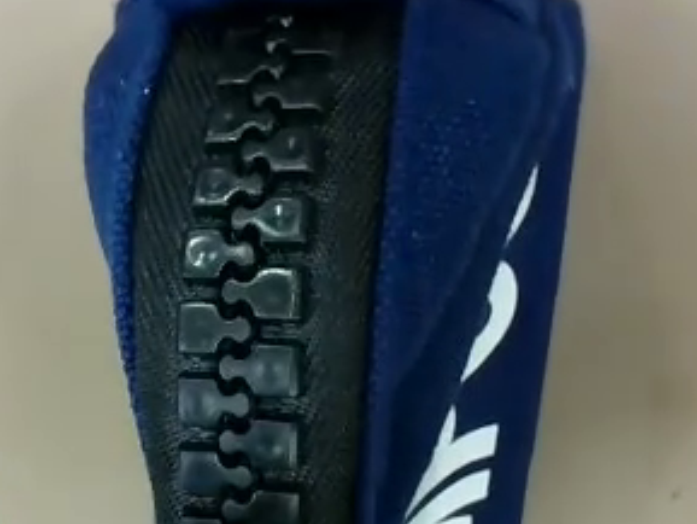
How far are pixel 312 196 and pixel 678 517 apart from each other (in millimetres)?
141

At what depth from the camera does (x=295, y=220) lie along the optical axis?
93 millimetres

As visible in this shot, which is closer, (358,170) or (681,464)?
(358,170)

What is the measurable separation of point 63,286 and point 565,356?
113 mm

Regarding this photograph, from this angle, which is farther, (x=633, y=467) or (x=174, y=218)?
(x=633, y=467)

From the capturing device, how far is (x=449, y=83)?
102 millimetres

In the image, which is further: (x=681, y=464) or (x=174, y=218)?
(x=681, y=464)

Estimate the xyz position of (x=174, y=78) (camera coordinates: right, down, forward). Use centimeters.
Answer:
(-1.9, -2.1, 9.7)

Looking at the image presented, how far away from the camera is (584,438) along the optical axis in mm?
186

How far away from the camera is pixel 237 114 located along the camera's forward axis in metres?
0.095

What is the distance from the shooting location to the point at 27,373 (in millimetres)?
208

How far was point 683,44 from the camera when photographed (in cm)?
15.1

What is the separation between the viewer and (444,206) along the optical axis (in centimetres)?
10.1

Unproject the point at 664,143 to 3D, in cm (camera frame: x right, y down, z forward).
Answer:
(6.0, -2.4, 15.9)

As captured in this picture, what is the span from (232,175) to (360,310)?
0.020 m

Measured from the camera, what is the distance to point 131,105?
97 mm

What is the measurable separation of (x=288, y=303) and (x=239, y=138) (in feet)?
0.061

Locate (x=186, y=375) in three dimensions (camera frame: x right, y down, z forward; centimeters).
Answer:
(-1.8, 1.2, 9.4)

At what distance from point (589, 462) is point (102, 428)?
0.118 m

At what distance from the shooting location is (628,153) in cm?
16.2

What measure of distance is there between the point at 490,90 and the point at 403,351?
0.109 feet
